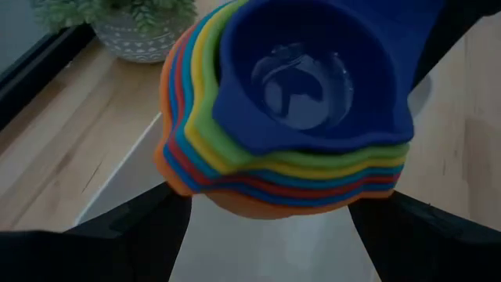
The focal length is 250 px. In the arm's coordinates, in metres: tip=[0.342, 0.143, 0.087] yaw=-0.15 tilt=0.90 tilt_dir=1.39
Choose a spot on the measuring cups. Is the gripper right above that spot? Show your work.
Measuring cups: at (290, 117)
Going straight down, the gripper lands at: (262, 233)
Error right in the picture: about 0.001 m
Error up in the picture: about 0.009 m
Picture right, in the arm's axes = (cos(yaw), sin(yaw)) = (cos(-0.15), sin(-0.15)) = (0.989, -0.149)
Picture up, in the arm's axes = (-sin(yaw), cos(yaw)) = (0.149, 0.989)
Move = error right * picture right + error up * picture up = 0.001 * (0.989, -0.149) + 0.009 * (0.149, 0.989) = (0.002, 0.009) m
Target = tip + move = (0.342, 0.143) + (0.002, 0.009) = (0.344, 0.152) m
Distance to move = sqrt(0.002^2 + 0.009^2) = 0.009 m
Lined up (within 0.02 m)? 0.009 < 0.02, so yes
